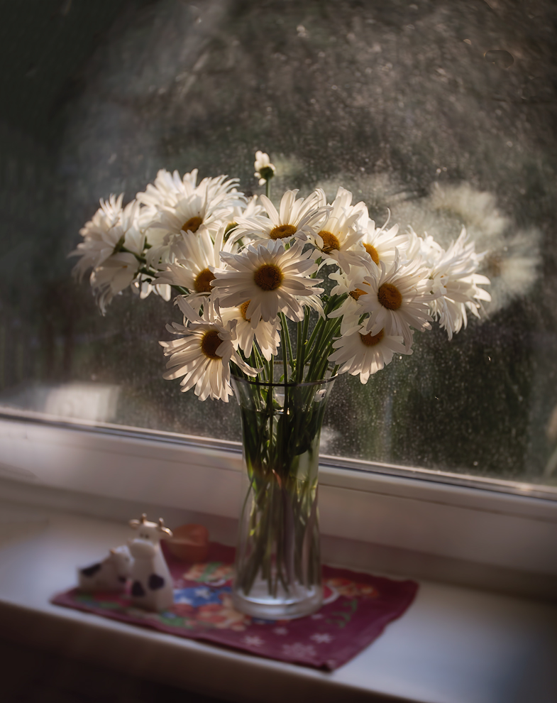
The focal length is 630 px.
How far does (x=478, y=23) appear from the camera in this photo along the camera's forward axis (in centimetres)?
76

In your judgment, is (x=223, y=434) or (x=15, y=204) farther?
(x=15, y=204)

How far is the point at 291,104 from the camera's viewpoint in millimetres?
848

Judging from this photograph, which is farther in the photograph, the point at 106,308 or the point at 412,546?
the point at 106,308

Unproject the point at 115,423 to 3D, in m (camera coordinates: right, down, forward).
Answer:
(-0.25, 0.11, 0.97)

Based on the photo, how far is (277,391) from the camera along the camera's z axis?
0.65 metres

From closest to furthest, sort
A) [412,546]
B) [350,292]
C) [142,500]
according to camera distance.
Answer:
[350,292] < [412,546] < [142,500]

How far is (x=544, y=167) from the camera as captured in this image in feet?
2.42

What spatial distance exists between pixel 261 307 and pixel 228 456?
0.37 meters

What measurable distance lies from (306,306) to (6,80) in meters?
0.75

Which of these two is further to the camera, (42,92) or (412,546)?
(42,92)

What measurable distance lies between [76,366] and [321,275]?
453mm

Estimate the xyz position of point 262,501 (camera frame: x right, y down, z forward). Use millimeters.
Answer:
(-17, 160, 673)

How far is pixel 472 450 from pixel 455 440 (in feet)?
0.08

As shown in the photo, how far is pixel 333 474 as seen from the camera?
32.0 inches

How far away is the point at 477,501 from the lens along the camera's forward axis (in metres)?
0.75

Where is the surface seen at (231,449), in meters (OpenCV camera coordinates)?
(-0.07, 0.14, 0.88)

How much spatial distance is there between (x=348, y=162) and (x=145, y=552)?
0.53 meters

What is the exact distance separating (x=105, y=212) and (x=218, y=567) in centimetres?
46

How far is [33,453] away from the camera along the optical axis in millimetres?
1002

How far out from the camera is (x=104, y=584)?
0.74m

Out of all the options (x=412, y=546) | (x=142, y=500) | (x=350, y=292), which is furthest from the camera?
(x=142, y=500)

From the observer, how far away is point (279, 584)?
0.68 meters
